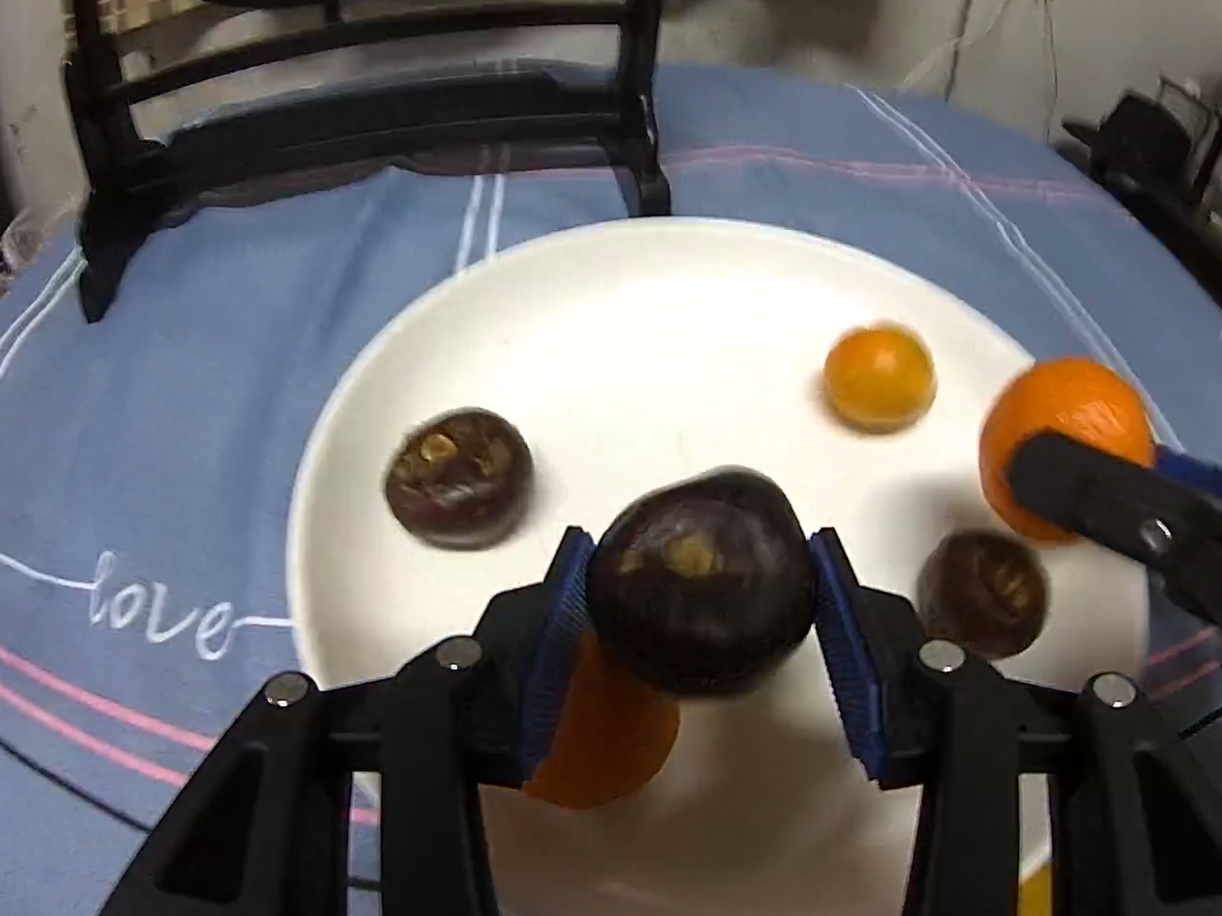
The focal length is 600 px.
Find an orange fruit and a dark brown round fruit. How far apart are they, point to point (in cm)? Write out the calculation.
Orange fruit: at (616, 729), depth: about 10.2 cm
Dark brown round fruit: at (700, 584), depth: about 10.2 cm
Offset in the image plane: about 3.5 cm
Depth offset = 10.2 - 10.2 = 0.0 cm
Distance = sqrt(offset in the image plane^2 + depth offset^2) = sqrt(3.5^2 + 0.0^2) = 3.5 cm
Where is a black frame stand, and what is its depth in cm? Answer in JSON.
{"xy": [357, 100], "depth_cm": 26.6}
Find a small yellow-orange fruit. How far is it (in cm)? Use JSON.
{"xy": [879, 375], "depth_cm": 19.4}
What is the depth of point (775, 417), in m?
0.21
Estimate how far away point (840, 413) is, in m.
0.21
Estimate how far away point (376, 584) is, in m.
0.14
